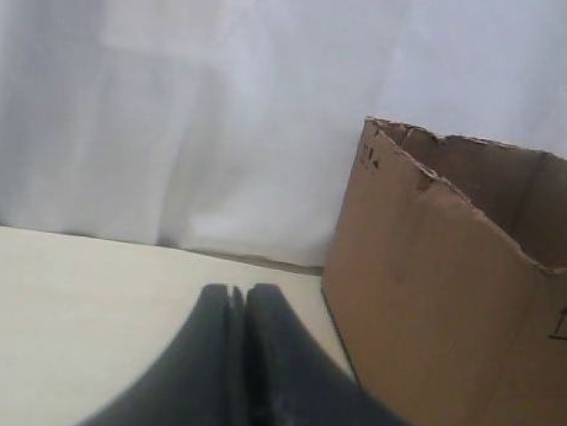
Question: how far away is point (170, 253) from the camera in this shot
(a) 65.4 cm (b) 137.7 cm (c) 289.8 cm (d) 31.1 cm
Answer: (a)

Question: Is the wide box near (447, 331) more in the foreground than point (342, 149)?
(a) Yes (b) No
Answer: (a)

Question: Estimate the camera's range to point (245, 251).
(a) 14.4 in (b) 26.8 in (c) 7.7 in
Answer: (b)

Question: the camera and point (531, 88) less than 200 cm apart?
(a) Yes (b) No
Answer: (a)

